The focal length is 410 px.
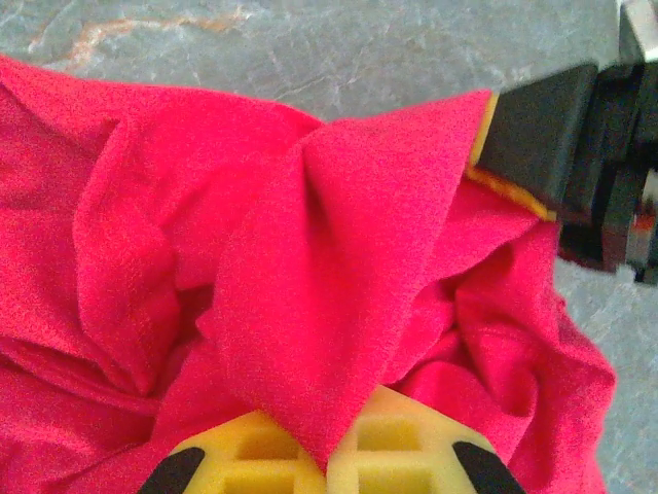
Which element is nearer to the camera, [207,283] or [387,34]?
[207,283]

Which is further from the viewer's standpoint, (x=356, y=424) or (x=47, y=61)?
(x=47, y=61)

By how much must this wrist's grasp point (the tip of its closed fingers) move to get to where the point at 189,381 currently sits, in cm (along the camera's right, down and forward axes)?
(-5.3, 1.7, 6.3)

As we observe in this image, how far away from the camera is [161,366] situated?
171 millimetres

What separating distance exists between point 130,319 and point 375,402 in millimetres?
118

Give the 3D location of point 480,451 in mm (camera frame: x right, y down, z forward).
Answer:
(24, 31, 61)

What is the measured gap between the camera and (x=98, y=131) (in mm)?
158

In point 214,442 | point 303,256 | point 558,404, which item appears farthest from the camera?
point 558,404

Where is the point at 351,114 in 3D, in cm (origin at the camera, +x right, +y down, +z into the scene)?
(1.6, -7.9, 24.0)

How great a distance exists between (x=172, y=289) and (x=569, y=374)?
186mm

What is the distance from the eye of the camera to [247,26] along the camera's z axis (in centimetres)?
20.9

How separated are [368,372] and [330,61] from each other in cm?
20.8

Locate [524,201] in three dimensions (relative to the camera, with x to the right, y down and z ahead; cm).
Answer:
(7.9, -1.8, 15.9)

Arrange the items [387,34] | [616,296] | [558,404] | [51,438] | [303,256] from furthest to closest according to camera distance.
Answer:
[616,296] → [387,34] → [558,404] → [51,438] → [303,256]

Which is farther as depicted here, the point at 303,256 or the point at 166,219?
the point at 166,219

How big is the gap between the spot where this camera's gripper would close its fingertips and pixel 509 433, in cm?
13.2

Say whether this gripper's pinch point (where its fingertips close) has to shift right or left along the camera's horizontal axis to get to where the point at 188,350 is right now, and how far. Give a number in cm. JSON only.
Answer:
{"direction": "left", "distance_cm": 5.8}

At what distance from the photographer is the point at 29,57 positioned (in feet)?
0.53

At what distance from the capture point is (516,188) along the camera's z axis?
0.16 metres

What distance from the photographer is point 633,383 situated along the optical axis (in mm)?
407

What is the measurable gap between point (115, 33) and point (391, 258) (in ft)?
0.56

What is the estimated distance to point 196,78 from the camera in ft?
0.64

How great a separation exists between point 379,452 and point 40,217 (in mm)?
157

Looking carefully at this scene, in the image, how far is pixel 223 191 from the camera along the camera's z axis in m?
0.18

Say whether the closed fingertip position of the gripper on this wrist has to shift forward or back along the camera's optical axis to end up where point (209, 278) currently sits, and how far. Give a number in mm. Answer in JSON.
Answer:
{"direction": "forward", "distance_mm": 78}

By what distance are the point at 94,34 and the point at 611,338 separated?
0.47 m

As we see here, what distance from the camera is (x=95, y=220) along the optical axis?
15.2 cm
